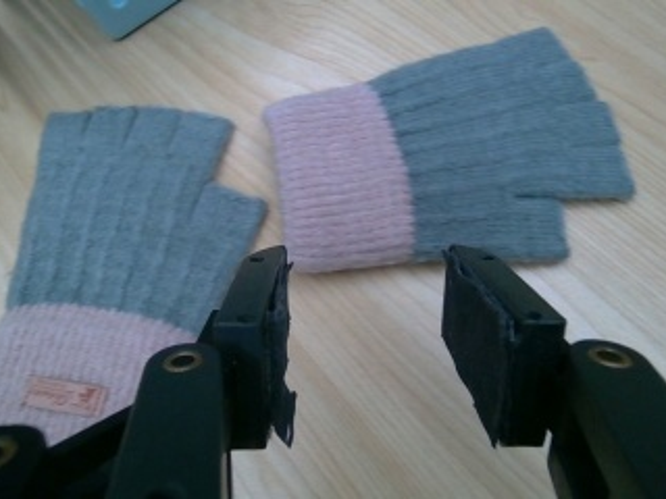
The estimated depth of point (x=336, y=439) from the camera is 167 millimeters.
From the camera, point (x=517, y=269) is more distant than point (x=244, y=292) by 105 millimeters.
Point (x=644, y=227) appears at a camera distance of 193 millimeters.
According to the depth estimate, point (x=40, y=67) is 234 millimeters from the camera.
